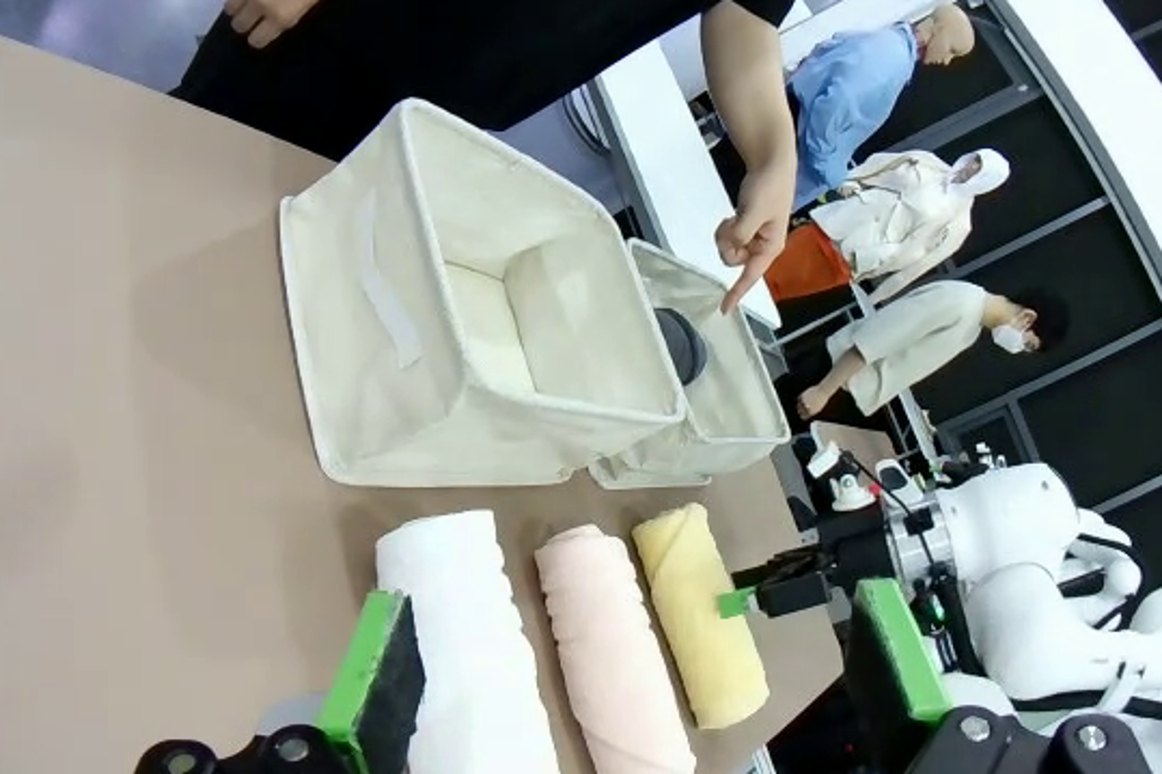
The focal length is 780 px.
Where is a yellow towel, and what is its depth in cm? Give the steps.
Pixel: (714, 647)
Edges: (664, 516), (739, 720)
Size in the image = √((739 - 664)² + (720 - 516)²) = 217 px
Physical size ≈ 20.6 cm
Depth = focal length × physical size / size in the image = 780 × 20.6 / 217 = 74.0 cm
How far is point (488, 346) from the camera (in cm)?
67.7
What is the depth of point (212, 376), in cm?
41.6
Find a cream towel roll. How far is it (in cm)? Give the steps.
Pixel: (617, 680)
Edges: (565, 680), (659, 649)
Size in the image = √((659 - 565)² + (680 - 649)²) = 99 px
Physical size ≈ 7.4 cm
Depth = focal length × physical size / size in the image = 780 × 7.4 / 99 = 58.3 cm
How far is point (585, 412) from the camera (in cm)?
50.3
